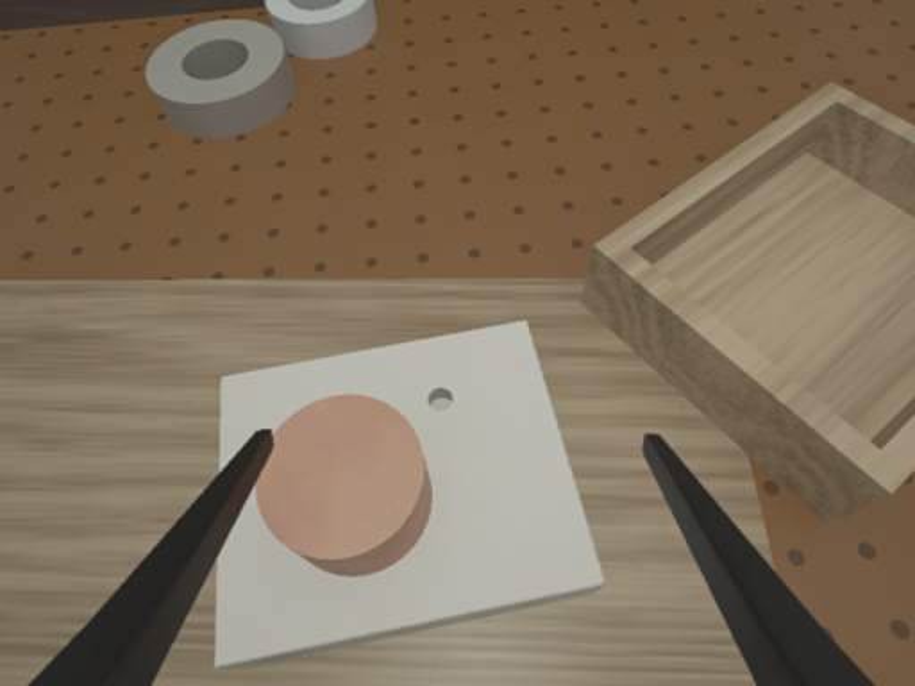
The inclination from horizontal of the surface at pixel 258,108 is 90°.
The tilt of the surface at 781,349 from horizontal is 0°.
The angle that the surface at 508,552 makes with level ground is 0°.
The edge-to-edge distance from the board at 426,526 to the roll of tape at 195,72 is 143mm.
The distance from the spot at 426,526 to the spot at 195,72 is 256mm.
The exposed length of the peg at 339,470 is 25mm.
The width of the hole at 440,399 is 8mm.
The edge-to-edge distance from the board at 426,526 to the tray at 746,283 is 30mm.
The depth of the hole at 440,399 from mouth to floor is 8mm.
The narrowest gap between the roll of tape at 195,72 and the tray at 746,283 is 177mm.
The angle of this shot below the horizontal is 59°.
